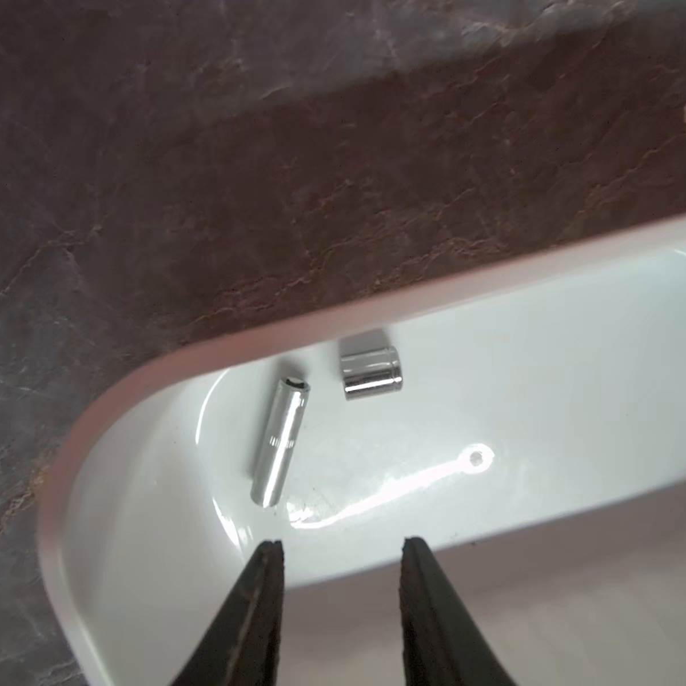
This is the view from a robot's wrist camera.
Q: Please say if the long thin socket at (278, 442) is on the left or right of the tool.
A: left
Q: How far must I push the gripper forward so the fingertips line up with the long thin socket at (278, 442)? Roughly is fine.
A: about 2 in
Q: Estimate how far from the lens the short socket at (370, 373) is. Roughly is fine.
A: about 6 in
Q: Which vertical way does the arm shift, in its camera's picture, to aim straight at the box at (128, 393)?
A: up
